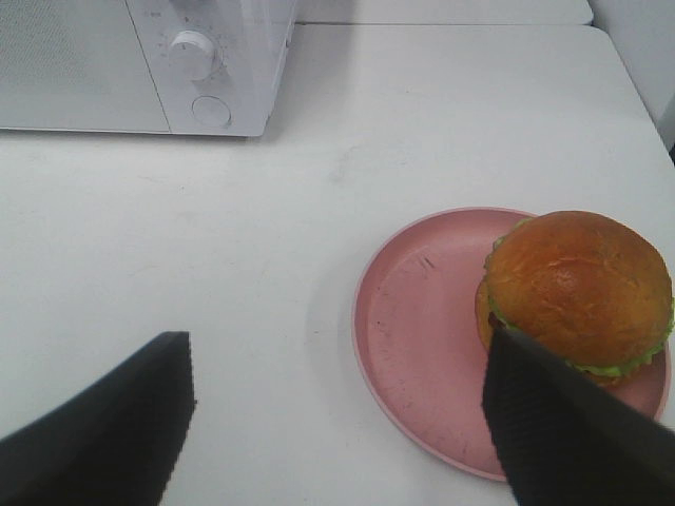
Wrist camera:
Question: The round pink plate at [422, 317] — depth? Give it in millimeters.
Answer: Close to 399 mm.

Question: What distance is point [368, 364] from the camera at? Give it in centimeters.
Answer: That's 37.1 cm.

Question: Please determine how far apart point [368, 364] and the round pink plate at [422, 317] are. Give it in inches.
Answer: Around 2.3 in.

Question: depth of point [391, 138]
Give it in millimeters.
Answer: 539 mm.

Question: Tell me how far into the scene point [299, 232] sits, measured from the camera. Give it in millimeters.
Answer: The depth is 459 mm.

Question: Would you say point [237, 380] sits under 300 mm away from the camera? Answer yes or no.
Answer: No

